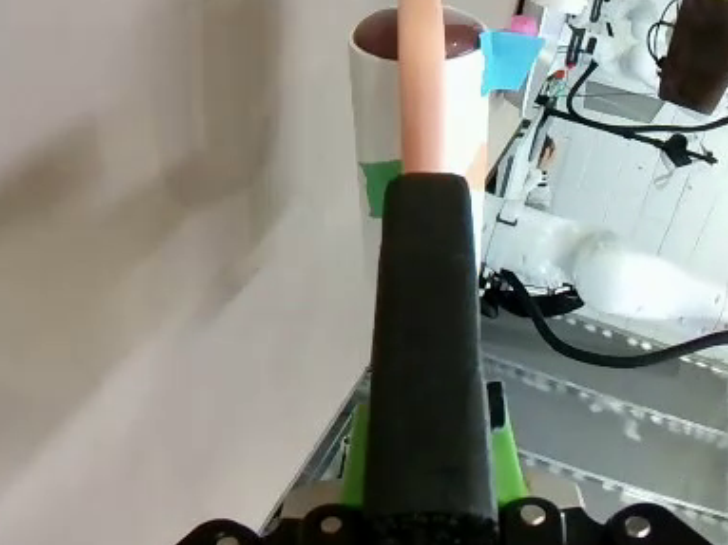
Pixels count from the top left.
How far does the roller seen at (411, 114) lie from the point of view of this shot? 171 mm, roughly.
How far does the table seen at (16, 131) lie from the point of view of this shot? 137 mm, roughly.
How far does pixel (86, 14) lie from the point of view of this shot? 142 mm, roughly.
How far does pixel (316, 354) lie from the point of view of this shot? 422 mm, roughly.
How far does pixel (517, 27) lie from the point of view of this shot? 668 mm, roughly.
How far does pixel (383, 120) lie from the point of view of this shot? 193 mm, roughly.
